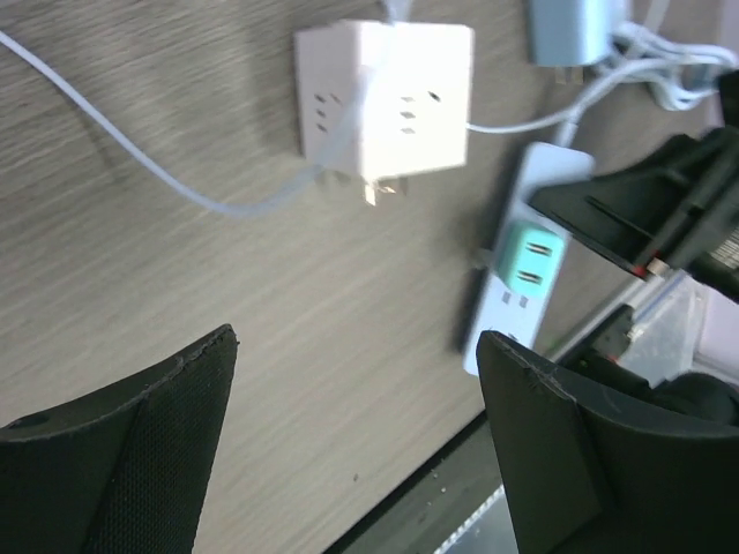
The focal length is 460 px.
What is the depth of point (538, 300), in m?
0.323
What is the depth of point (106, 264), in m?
0.198
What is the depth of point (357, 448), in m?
0.335
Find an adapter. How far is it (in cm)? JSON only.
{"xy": [387, 97], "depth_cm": 18.1}
